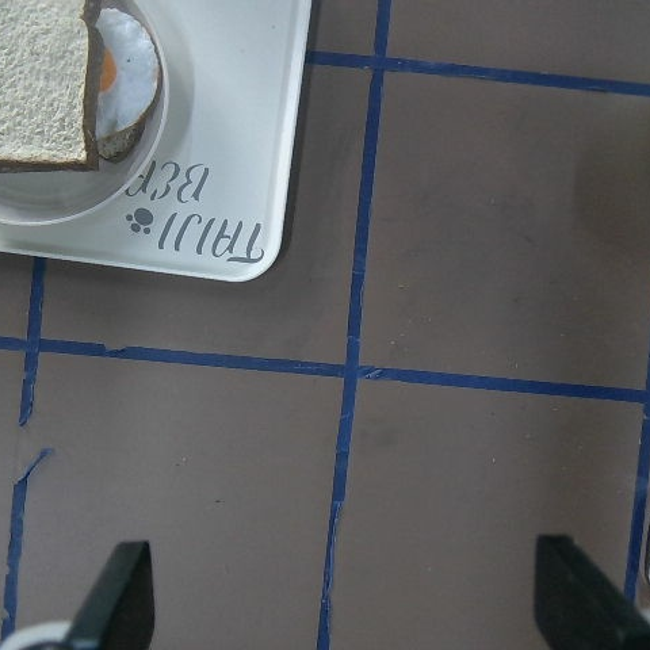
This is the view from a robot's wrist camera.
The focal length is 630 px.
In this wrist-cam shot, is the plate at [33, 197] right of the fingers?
No
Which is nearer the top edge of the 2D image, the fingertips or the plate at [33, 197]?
The plate at [33, 197]
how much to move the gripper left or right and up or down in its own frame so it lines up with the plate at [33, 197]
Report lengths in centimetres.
21.2 centimetres left, then 11.9 centimetres up
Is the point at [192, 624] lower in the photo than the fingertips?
Yes
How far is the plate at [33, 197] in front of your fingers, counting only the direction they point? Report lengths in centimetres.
33.6 centimetres
